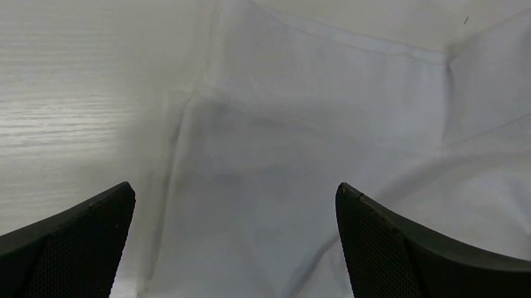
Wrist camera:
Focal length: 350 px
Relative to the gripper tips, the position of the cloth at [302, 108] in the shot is higher.
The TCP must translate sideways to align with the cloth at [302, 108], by 4.6 cm right.
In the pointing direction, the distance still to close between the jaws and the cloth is 10.2 cm.
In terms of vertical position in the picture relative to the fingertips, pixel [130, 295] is further down.
